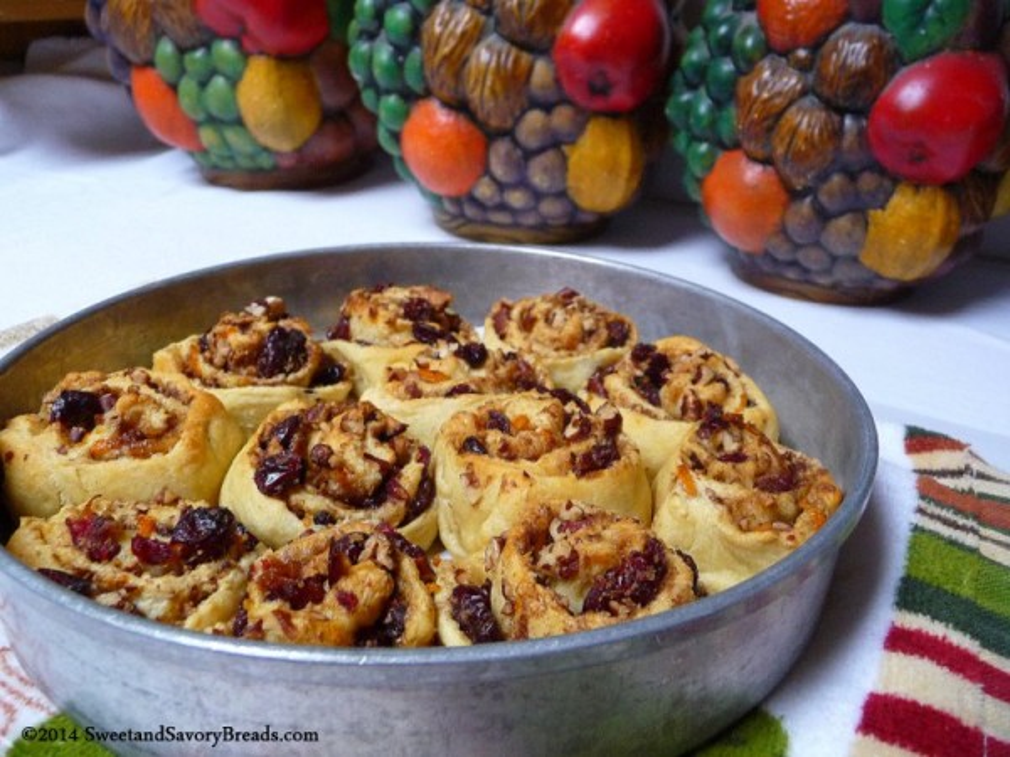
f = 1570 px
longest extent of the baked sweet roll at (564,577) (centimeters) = 6.5
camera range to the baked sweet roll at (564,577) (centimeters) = 40.1
